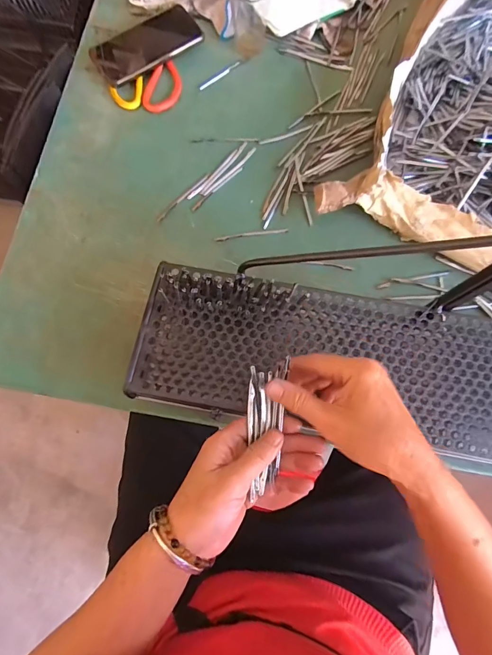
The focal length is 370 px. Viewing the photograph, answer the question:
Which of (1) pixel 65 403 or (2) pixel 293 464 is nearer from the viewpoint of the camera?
(2) pixel 293 464

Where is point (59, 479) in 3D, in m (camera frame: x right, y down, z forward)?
(-0.513, 0.418, 0.996)

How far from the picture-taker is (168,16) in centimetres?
57.0

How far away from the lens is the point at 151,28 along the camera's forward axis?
0.569 metres

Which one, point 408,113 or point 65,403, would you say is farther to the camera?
point 65,403

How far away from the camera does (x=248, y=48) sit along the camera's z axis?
22.70 inches

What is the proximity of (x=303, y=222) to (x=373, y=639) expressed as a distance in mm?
477

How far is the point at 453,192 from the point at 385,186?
0.095 m

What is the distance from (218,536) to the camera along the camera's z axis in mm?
276

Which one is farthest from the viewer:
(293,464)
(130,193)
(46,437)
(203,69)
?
(46,437)

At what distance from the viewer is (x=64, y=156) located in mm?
531

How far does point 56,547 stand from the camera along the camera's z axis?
956 millimetres

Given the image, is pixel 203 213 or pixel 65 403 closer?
pixel 203 213

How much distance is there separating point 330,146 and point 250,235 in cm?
18.2

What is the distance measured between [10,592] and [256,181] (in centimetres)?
117.8

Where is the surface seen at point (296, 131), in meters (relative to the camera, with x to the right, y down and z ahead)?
(0.073, -0.287, 0.540)

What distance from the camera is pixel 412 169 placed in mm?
505

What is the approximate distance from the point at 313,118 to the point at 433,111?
165 millimetres

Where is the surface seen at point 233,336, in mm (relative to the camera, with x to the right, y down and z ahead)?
(-12, 9, 372)

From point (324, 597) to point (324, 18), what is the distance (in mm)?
778

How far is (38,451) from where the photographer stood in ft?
3.340

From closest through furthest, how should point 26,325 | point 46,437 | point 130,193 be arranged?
point 26,325 → point 130,193 → point 46,437

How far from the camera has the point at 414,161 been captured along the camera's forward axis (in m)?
0.503
